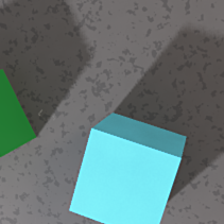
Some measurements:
Question: distance camera the block at column 128, row 174
Report lengths in m. Just the number.
Answer: 0.176

Question: distance camera pixel column 219, row 24
Report lengths in m. Just the number.
Answer: 0.196

Question: distance camera pixel column 36, row 75
Report lengths in m. Just the number.
Answer: 0.221

Question: distance camera pixel column 17, row 120
Report lengths in m. Just the number.
Answer: 0.216

